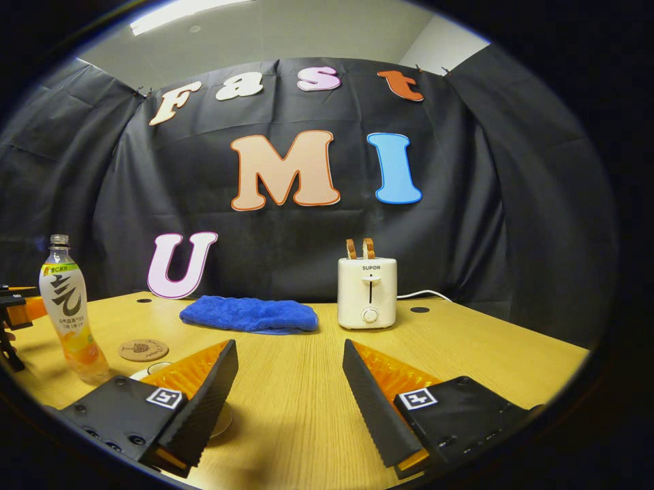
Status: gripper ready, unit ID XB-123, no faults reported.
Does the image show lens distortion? Yes, it has strong fisheye distortion with dark, curved edges.
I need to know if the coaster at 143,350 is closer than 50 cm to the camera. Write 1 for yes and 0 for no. 1
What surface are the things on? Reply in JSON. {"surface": "light wooden table"}
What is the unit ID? The unit ID is XB-123.
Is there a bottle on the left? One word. Yes
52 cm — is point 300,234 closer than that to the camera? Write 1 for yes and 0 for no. 0
